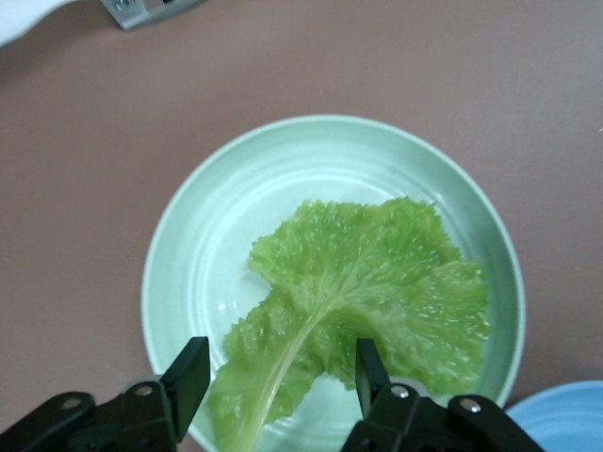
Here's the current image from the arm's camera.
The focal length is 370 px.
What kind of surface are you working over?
A plain brownish surface

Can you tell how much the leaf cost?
No, I can't tell its price.

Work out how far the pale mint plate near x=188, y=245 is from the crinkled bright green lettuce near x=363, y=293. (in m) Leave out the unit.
0.098

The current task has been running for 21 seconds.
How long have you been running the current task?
21 seconds

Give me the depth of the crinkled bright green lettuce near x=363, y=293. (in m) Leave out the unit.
0.189

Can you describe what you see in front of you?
I see a crinkled green lettuce leaf on a pale mint plate, with my black gripper fingers in front and part of a blue round item at the lower right.

